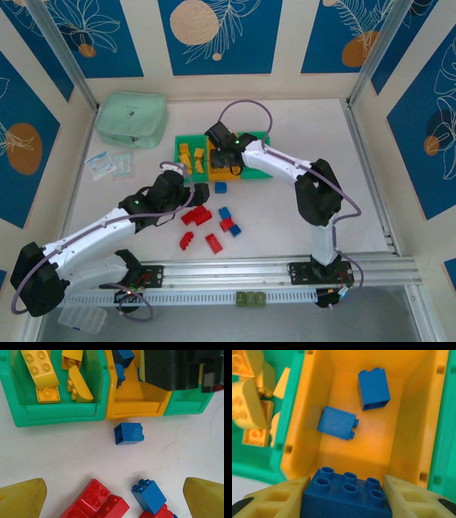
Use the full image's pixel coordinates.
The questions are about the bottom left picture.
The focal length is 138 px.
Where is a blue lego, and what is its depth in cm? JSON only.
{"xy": [148, 496], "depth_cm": 20.8}
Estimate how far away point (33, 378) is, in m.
0.191
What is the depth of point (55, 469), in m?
0.199
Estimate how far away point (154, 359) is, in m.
0.128
